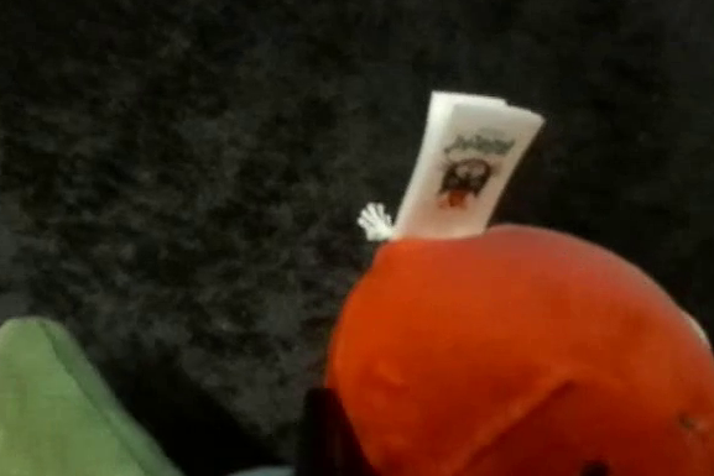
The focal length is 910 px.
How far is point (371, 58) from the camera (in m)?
0.195
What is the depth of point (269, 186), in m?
0.202
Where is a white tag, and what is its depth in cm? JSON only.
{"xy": [481, 131], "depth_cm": 17.7}
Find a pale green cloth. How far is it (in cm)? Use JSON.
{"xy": [69, 416], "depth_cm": 18.1}
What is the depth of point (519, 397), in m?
0.127
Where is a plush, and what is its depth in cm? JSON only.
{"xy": [526, 378], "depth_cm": 12.8}
